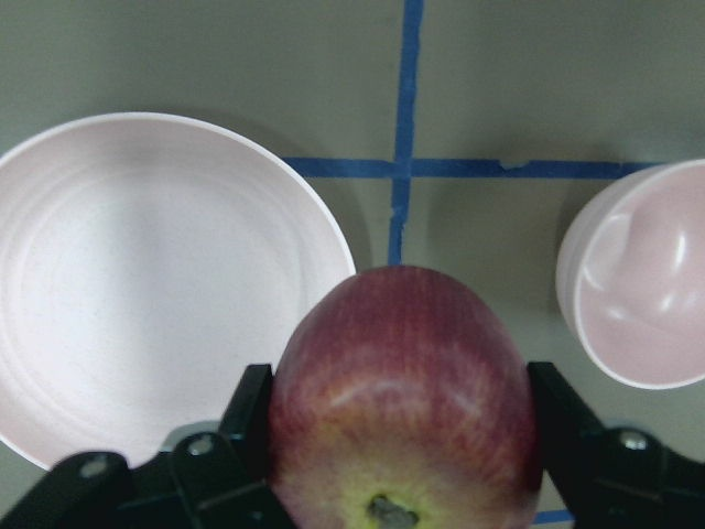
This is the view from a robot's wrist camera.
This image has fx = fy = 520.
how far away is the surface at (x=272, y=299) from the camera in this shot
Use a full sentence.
The depth of the surface at (x=272, y=299) is 28.2 centimetres.
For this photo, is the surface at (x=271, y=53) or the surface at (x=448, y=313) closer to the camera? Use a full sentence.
From the camera's viewpoint, the closer of the surface at (x=271, y=53) and the surface at (x=448, y=313) is the surface at (x=448, y=313).
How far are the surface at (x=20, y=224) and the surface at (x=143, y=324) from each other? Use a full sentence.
Going straight from the surface at (x=20, y=224) to the surface at (x=143, y=324) covers 7.6 centimetres.
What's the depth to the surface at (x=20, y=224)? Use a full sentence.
The camera depth at the surface at (x=20, y=224) is 24.8 centimetres.
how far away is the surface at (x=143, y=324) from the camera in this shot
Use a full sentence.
Seen from the camera, the surface at (x=143, y=324) lies at a depth of 27.6 centimetres.
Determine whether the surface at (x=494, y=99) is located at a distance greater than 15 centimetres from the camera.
Yes
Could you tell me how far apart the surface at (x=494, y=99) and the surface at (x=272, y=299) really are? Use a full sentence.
The 3D distance between the surface at (x=494, y=99) and the surface at (x=272, y=299) comes to 16.0 centimetres.
